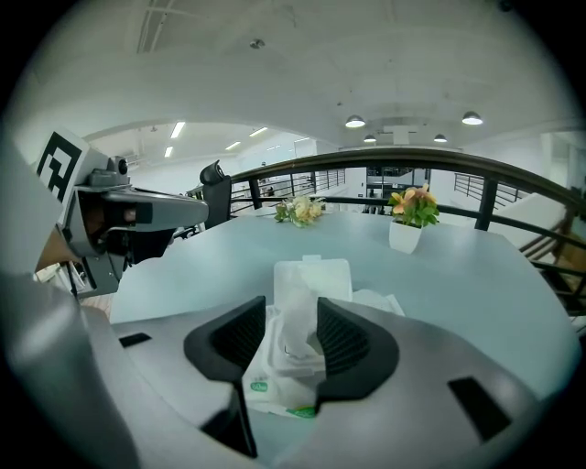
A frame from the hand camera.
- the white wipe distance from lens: 12.1 centimeters
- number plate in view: NO
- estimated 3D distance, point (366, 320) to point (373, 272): 18.9 centimeters
